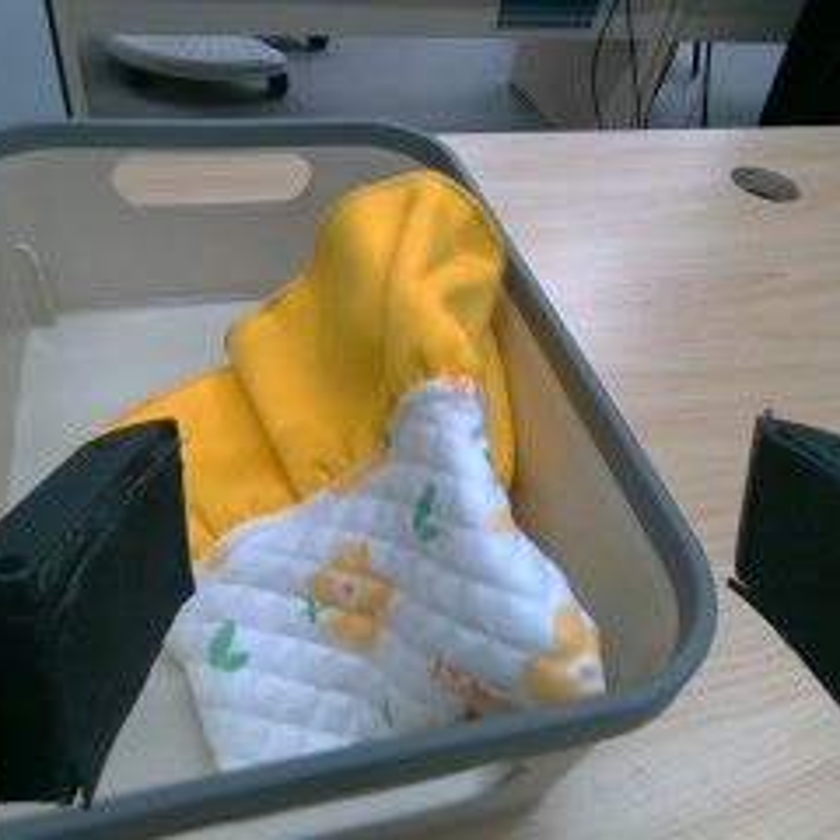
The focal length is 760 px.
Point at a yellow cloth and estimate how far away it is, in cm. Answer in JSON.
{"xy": [376, 323], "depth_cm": 22.6}
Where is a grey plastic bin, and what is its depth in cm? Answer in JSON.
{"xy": [78, 285], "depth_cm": 34.0}
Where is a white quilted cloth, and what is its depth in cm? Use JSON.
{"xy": [383, 617], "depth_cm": 21.1}
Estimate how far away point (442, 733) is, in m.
0.145
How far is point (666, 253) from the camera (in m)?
0.450
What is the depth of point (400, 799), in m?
0.185
